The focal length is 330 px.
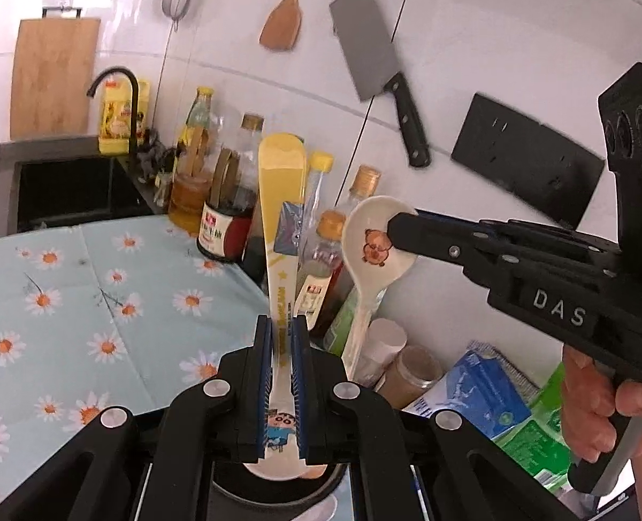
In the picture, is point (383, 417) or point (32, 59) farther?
point (32, 59)

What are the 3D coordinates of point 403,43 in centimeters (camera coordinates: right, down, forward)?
(11.8, -28.3, 35.8)

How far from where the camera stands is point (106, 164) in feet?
2.651

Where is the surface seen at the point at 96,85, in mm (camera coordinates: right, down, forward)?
(-525, -417, 570)

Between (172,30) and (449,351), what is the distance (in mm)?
1086

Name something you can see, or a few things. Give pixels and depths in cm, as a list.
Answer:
- daisy-print tablecloth (68,293): 37.4 cm
- cleaver (378,68): 38.0 cm
- dark round holder (276,496): 14.6 cm

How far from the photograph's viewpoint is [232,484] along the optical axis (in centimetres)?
14.3

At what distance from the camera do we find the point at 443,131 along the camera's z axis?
36.0 cm

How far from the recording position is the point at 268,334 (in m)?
0.110

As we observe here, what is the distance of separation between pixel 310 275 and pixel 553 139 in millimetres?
329

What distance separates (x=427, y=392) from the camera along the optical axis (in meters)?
0.366

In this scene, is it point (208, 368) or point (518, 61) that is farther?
point (208, 368)

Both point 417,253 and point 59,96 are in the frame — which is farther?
point 59,96

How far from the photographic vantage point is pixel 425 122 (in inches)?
14.68

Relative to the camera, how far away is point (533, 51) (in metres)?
0.255

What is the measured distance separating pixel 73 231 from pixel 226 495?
56.3 centimetres

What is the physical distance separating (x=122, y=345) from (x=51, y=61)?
0.829 metres

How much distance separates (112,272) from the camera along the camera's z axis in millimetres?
447
